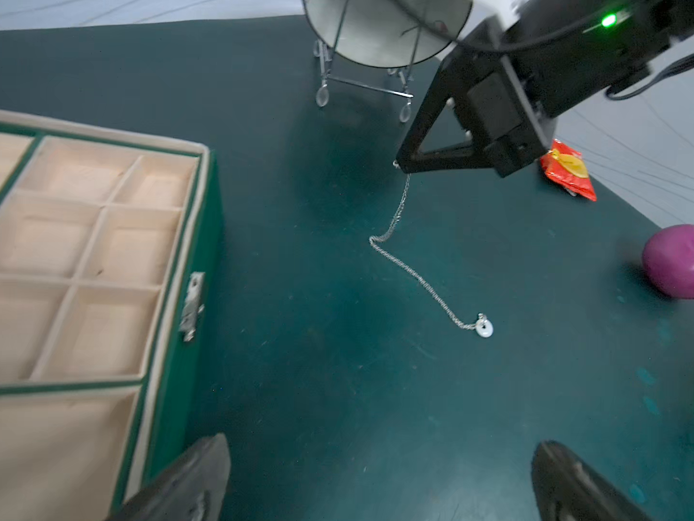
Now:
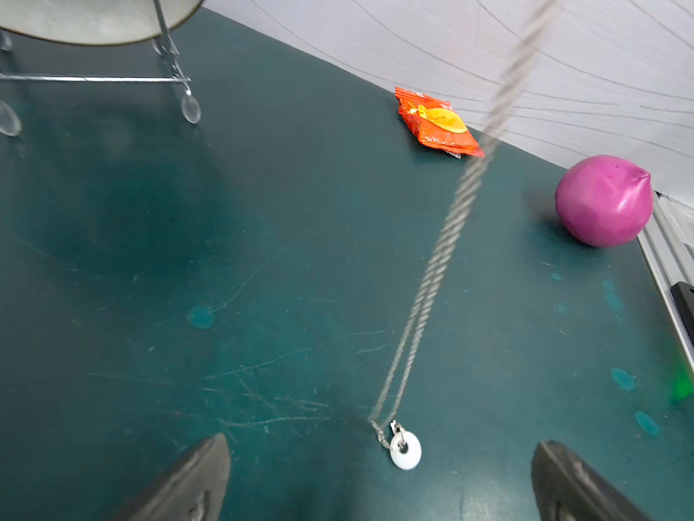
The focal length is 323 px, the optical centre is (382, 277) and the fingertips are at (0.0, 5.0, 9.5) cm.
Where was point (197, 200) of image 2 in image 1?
[378, 164]
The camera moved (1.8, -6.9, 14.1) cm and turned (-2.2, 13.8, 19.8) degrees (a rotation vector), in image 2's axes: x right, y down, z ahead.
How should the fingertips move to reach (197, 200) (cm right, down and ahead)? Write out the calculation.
Match in image 1: (378, 164)
Lens distortion: small, but non-square pixels can throw off triangulation
Depth ≈ 21.6 cm
Right of the camera ≈ -12.4 cm
Down from the camera ≈ -4.8 cm
Offset = (right, down, depth) - fingertips = (-12.4, -4.8, 21.6) - (0.0, 5.0, 9.5) = (-12.4, -9.8, 12.1) cm
Would the fingertips close on that exact spot? no
